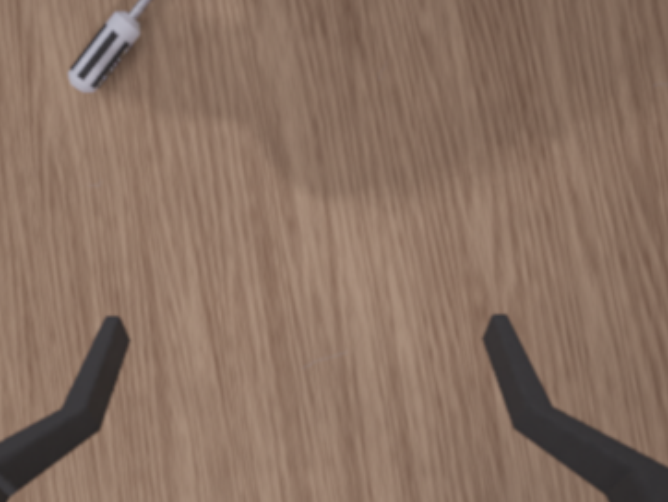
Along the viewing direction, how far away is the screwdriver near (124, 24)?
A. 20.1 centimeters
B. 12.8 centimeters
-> A. 20.1 centimeters
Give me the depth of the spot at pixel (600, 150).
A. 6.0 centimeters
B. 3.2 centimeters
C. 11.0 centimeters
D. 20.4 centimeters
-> D. 20.4 centimeters
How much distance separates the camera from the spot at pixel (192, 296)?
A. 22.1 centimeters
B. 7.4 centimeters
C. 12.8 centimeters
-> A. 22.1 centimeters
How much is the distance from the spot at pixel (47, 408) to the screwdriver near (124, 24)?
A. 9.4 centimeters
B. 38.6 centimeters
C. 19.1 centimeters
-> C. 19.1 centimeters
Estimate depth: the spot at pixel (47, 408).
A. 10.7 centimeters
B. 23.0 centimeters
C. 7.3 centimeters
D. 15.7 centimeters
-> B. 23.0 centimeters
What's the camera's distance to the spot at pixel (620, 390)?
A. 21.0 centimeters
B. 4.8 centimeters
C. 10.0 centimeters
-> A. 21.0 centimeters
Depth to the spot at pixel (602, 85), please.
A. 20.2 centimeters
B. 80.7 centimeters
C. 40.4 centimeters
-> A. 20.2 centimeters
